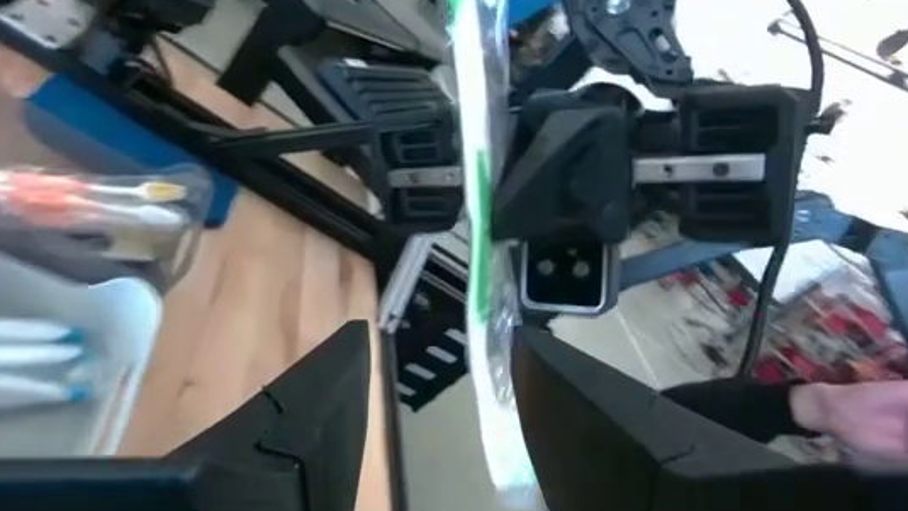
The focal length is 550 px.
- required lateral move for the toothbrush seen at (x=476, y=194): Right
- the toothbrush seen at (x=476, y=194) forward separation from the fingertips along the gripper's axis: 8.5 centimeters
